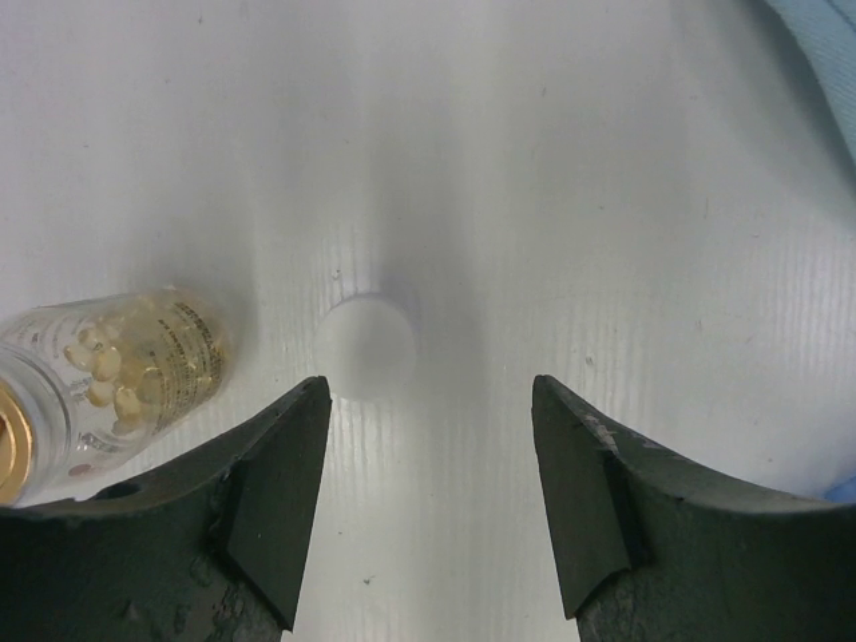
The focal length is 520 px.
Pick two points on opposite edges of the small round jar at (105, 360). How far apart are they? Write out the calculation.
Real size: about 4.8 cm
Endpoints: (96, 301), (121, 463)
Size in the image = sqrt((121 - 96)^2 + (463 - 301)^2) = 164 px
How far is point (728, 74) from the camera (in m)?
0.183
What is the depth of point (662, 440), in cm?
20.3
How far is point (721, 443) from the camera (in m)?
0.202
